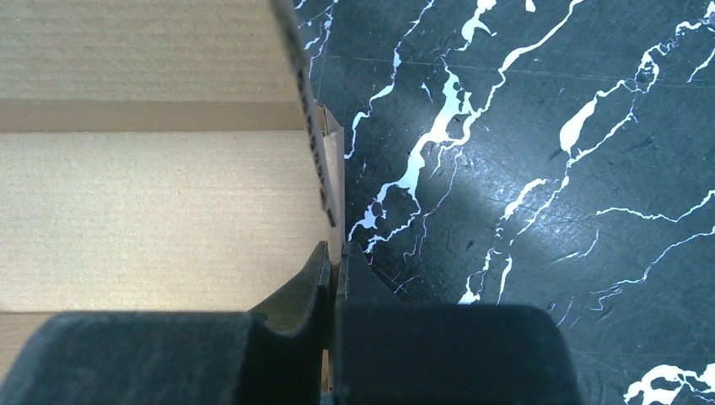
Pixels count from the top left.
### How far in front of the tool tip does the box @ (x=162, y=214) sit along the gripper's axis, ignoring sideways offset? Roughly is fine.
0.03 metres

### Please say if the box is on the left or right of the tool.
Left

